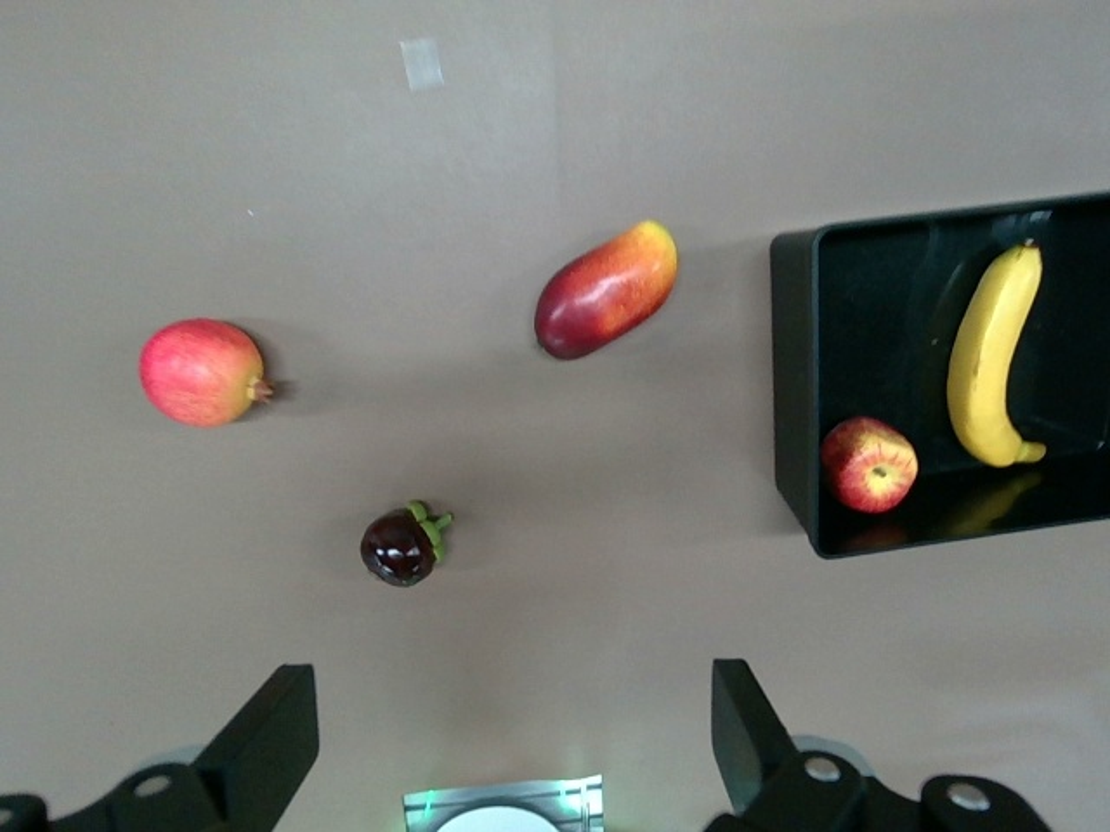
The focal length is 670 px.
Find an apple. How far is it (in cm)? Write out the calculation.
Pixel: (869, 463)
Edges: (832, 429), (902, 499)
Size in the image = sqrt((902 - 832)^2 + (499 - 429)^2) = 99 px
Actual size ≈ 7.4 cm
Distance from the camera = focal length * actual size / size in the image = 670 * 7.4 / 99 = 50.1 cm
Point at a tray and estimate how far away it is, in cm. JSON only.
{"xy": [796, 401], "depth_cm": 49.7}
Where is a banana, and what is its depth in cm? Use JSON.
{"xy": [994, 357], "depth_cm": 52.7}
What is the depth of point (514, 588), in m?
0.591
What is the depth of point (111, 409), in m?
0.519
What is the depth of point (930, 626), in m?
0.638
